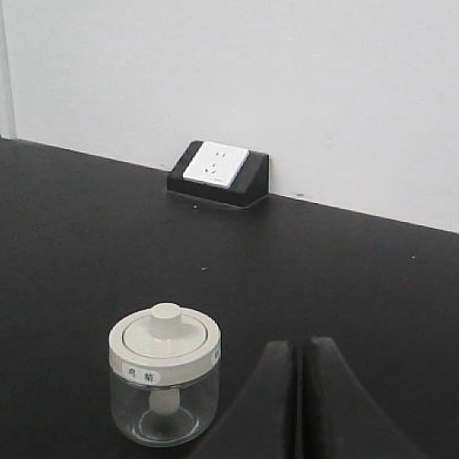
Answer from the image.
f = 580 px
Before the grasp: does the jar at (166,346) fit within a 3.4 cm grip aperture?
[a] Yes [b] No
b

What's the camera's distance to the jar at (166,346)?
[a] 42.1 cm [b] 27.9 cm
a

